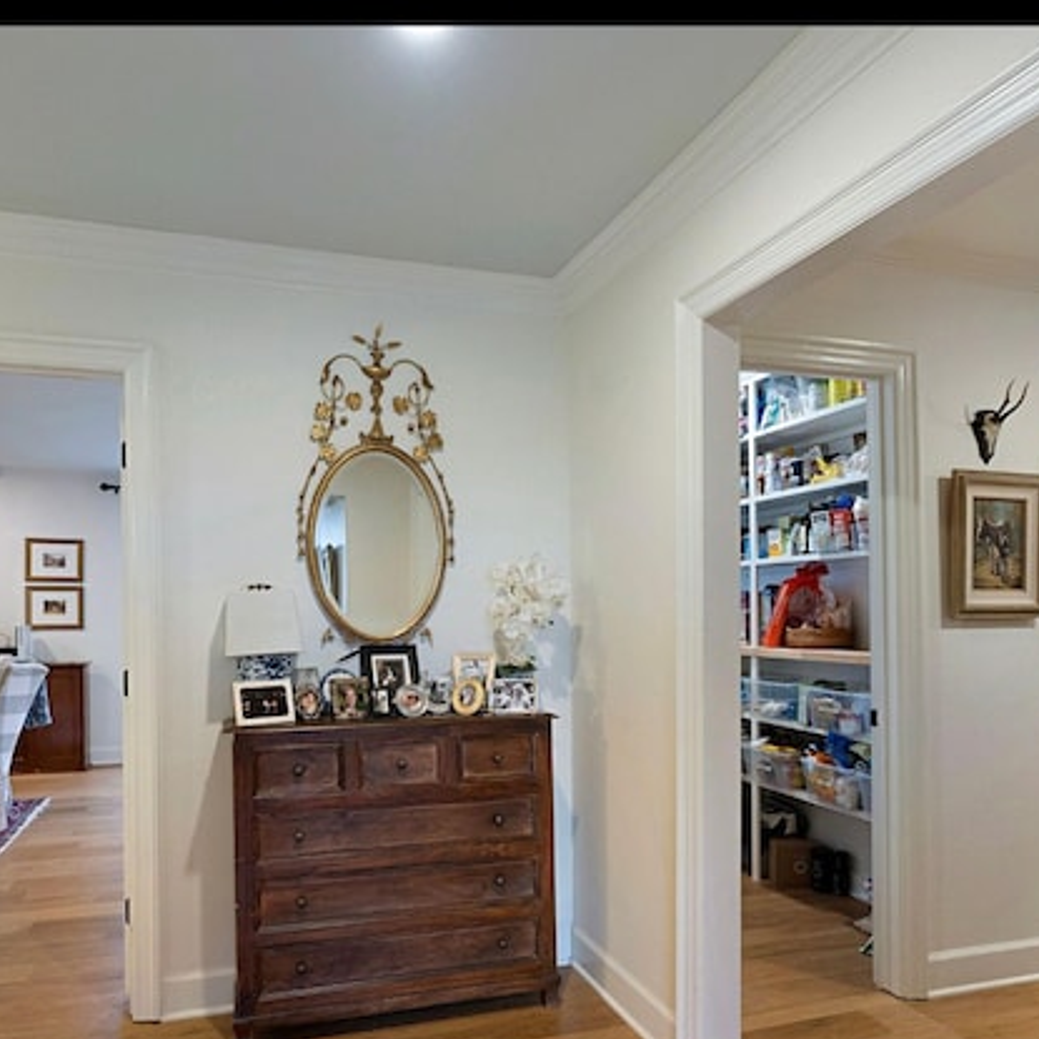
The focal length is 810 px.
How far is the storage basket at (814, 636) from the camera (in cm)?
356.0
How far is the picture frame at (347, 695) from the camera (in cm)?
252.9
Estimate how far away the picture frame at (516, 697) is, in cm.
263.5
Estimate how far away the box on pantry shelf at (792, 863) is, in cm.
371.1
